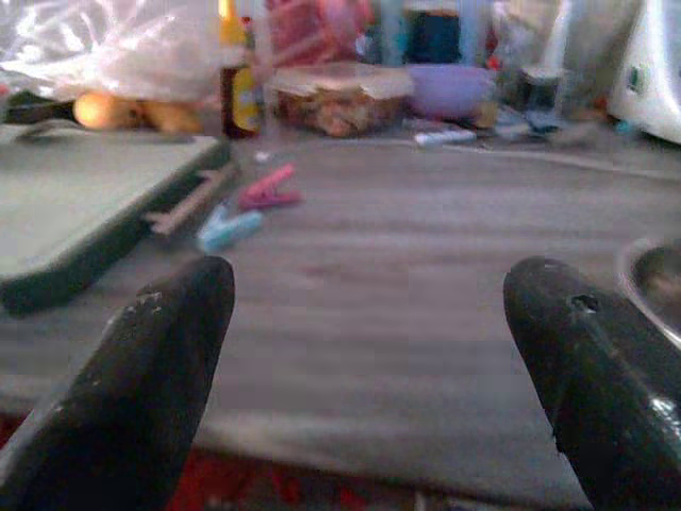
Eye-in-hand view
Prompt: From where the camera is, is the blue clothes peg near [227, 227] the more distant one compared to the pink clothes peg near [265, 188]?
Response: no

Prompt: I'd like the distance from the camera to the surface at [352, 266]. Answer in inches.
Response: That's 10.8 inches.

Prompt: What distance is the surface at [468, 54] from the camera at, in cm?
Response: I'd estimate 65.7 centimetres.

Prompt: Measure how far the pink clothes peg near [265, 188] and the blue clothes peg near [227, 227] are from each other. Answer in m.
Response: Best guess: 0.060 metres.

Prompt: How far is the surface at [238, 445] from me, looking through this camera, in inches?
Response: Approximately 7.0 inches.

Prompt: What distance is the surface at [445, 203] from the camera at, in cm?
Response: Roughly 34.8 centimetres.

